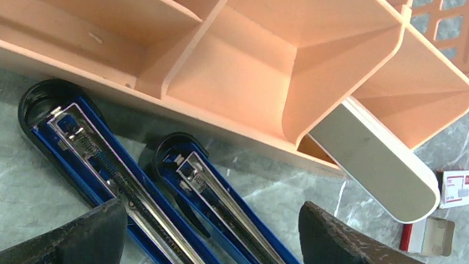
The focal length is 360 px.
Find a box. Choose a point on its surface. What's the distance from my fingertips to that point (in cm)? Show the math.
Where the fingertips would meet: at (210, 207), depth: about 14.9 cm
Box: at (454, 180), depth: about 37.1 cm
Ahead = object depth - fingertip depth = 37.1 - 14.9 = 22.2 cm
Right of the fingertips: about 24.4 cm
Down from the fingertips: about -0.2 cm
Total distance = sqrt(ahead^2 + right^2 + down^2) = sqrt(22.2^2 + 24.4^2 + (-0.2)^2) = 33.0 cm
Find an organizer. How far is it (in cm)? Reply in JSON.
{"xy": [232, 46], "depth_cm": 18.0}
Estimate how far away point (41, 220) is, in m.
0.160
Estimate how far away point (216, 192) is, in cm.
18.9
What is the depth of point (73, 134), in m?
0.150
